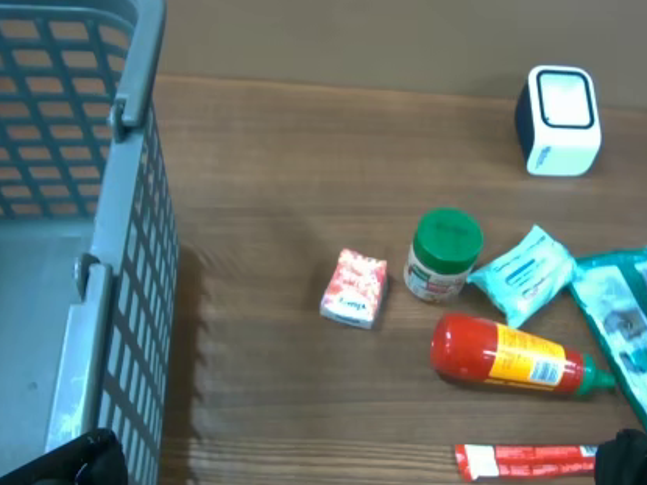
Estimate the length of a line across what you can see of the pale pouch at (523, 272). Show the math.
Physical span ~ 6.7 cm
Edges: (506, 253), (547, 300)
Span in the image = sqrt((547 - 506)**2 + (300 - 253)**2) = 62 px
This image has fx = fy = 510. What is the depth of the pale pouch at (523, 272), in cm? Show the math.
Distance = focal length * physical span / span in the image = 510 * 6.7 / 62 = 55.1 cm
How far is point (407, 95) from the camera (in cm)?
73.2
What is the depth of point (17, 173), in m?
0.496
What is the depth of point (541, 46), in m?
0.684
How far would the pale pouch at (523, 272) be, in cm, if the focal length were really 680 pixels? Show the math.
Distance = focal length * physical span / span in the image = 680 * 6.7 / 62 = 73.5 cm
